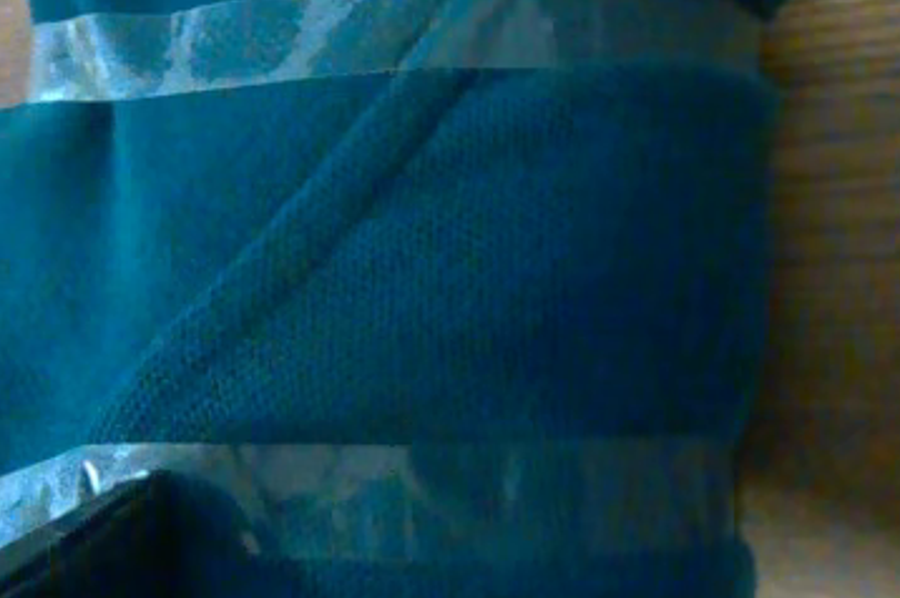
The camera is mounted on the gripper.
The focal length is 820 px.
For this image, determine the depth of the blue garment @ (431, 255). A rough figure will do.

Looking through the camera, the blue garment @ (431, 255) is about 9 centimeters away.

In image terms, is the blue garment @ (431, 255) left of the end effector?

Yes

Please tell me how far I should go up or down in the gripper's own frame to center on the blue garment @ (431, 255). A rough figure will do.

Measured in the wrist cam image, the blue garment @ (431, 255)'s vertical distance from the end effector's aim line is 3 centimeters up.

